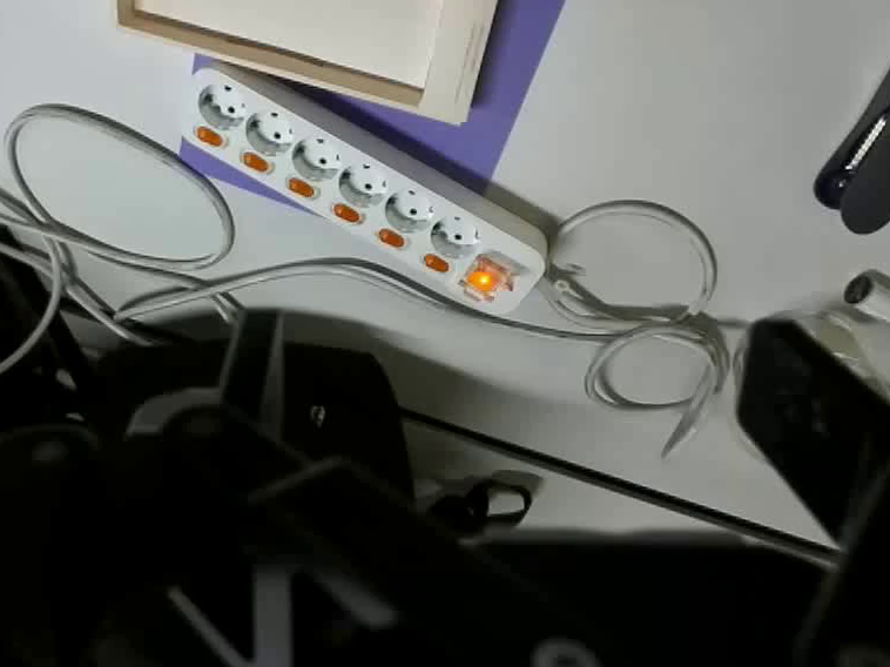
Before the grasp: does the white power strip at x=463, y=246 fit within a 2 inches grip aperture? Nope
